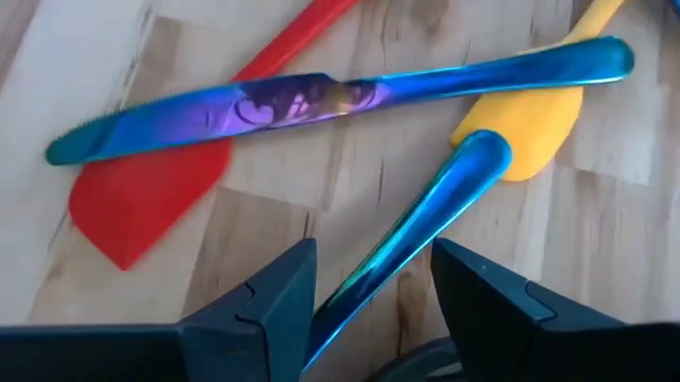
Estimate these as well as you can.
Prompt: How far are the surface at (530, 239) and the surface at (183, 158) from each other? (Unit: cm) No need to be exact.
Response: 14 centimetres

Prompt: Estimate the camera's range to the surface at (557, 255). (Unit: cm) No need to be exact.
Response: 14 centimetres

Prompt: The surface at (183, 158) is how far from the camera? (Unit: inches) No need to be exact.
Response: 5 inches

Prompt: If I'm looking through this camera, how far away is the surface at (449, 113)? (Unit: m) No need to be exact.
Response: 0.14 metres

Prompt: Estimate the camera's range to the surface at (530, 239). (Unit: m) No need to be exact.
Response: 0.14 metres

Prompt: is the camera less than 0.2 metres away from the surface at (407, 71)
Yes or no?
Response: Yes

